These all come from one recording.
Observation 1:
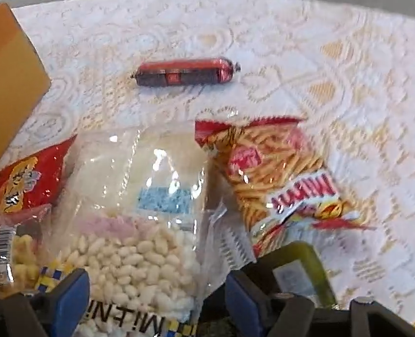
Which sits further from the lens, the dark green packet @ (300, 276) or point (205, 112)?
point (205, 112)
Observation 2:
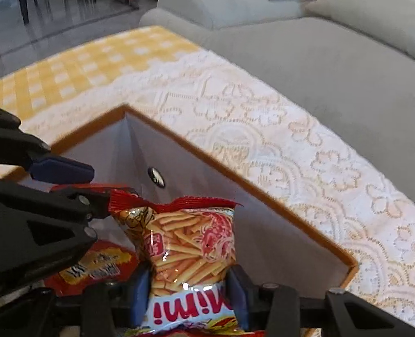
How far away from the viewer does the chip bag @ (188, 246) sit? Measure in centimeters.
13.2
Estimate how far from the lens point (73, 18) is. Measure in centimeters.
211.4
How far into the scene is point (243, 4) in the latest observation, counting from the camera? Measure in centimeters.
75.6
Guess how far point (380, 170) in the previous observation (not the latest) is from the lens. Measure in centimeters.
23.3
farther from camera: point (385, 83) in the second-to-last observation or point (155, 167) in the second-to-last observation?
point (385, 83) in the second-to-last observation
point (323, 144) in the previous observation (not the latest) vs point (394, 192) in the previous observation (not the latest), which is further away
point (323, 144) in the previous observation (not the latest)
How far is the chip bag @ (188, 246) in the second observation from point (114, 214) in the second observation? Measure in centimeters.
4.2
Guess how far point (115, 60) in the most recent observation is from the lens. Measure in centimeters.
55.9
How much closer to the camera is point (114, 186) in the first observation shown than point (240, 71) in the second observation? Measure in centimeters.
28.6
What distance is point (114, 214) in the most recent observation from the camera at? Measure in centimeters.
14.7
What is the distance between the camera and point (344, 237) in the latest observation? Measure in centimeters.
28.8
